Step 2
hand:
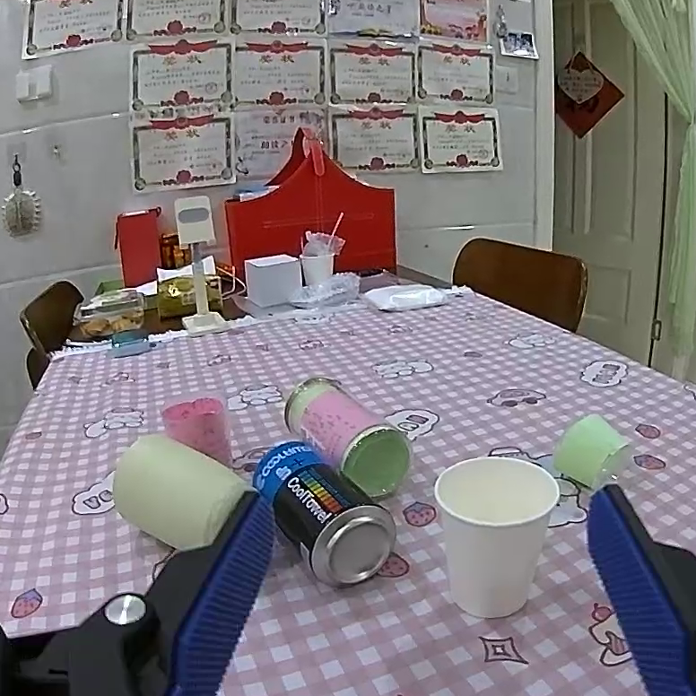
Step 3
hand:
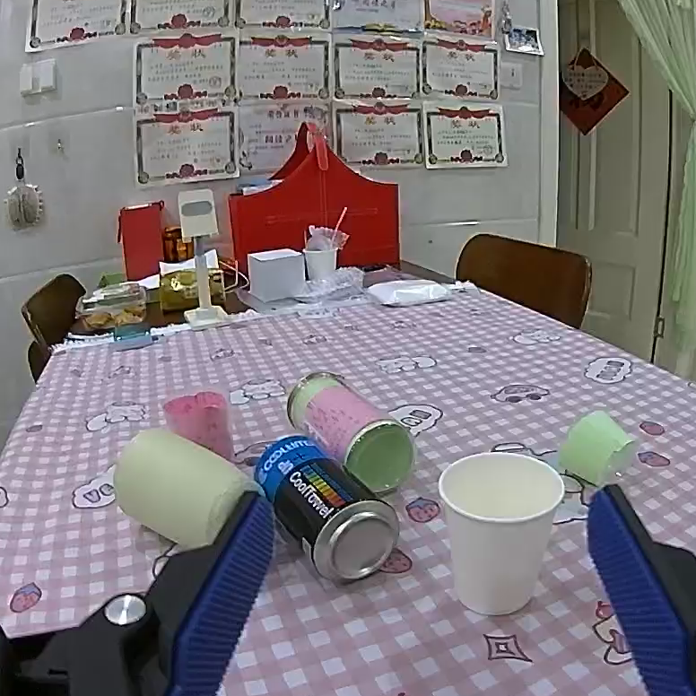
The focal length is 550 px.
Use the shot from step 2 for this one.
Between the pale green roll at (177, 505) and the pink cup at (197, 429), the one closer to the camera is the pale green roll.
